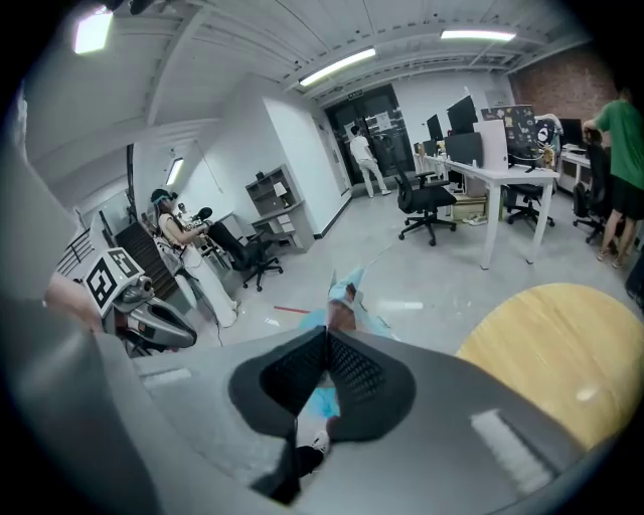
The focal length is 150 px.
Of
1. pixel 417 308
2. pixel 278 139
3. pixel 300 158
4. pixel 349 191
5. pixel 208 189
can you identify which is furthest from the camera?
pixel 349 191

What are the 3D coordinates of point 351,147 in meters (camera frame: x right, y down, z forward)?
(0.590, -2.419, 3.033)

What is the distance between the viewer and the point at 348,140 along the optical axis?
11.332 ft

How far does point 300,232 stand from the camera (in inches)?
87.28

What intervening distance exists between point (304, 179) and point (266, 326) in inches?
81.40

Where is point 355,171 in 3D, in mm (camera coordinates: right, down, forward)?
(829, -2271, 3879)

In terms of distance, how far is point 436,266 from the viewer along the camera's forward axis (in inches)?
45.71

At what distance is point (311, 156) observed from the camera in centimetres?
243.9

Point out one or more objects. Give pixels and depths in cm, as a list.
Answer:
- trash [346, 295]: 12.3 cm

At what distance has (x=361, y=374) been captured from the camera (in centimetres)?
6.8

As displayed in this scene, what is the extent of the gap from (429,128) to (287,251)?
3.070 metres

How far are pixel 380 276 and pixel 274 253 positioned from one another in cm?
200.8

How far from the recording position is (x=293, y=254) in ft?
7.841

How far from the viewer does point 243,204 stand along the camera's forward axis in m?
2.614

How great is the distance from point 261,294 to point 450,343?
6.261ft

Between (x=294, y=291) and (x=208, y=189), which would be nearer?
(x=294, y=291)

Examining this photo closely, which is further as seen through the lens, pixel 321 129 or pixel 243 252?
pixel 321 129

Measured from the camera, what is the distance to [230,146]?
2.010 m
